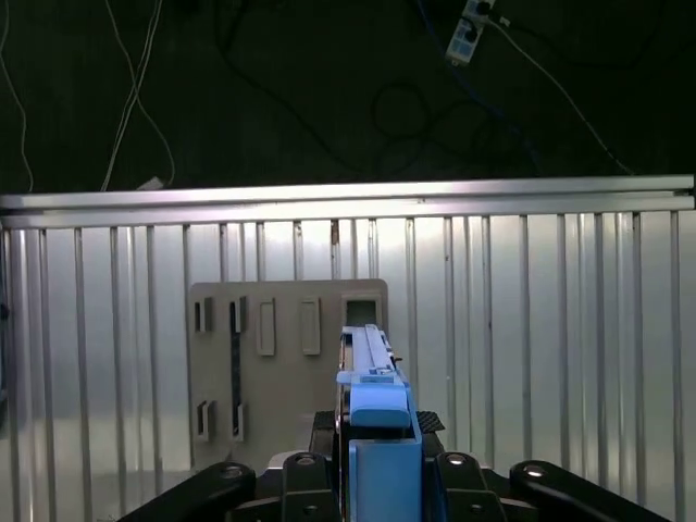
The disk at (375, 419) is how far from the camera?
12.6cm
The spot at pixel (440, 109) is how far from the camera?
126.4cm
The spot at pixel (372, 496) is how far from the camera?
11.9cm
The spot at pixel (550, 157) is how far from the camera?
125.4cm
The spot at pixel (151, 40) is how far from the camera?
128.8cm
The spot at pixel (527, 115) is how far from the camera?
125.5cm
